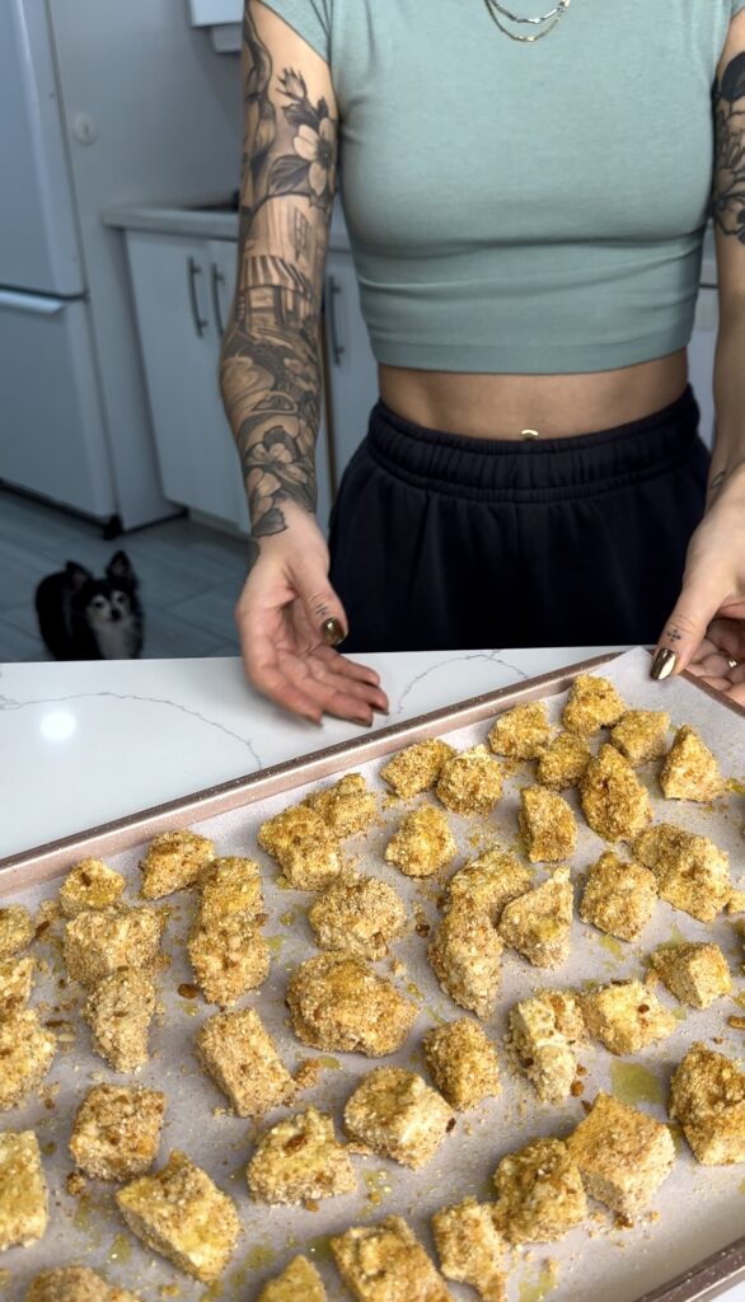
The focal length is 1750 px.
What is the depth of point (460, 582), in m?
1.715
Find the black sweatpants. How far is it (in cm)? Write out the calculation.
Position in the image: (516, 535)
Edges: (331, 558), (701, 509)
Span in the image = sqrt((701 - 331)**2 + (558 - 509)**2) = 373 px
Real span ~ 35.9 cm
Distance = focal length * real span / span in the image = 1750 * 35.9 / 373 = 168.4 cm
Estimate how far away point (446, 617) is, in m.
1.725
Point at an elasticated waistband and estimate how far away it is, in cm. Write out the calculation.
Position in the image: (534, 455)
Edges: (378, 462), (693, 448)
Span in the image = sqrt((693 - 378)**2 + (462 - 448)**2) = 315 px
Real span ~ 29.8 cm
Distance = focal length * real span / span in the image = 1750 * 29.8 / 315 = 165.6 cm
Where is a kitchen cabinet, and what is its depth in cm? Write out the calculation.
Position in the image: (192, 371)
Edges: (160, 233), (228, 525)
Span in the image = sqrt((228 - 160)**2 + (525 - 233)**2) = 300 px
Real span ~ 55.9 cm
Distance = focal length * real span / span in the image = 1750 * 55.9 / 300 = 326.1 cm
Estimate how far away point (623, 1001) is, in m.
1.204
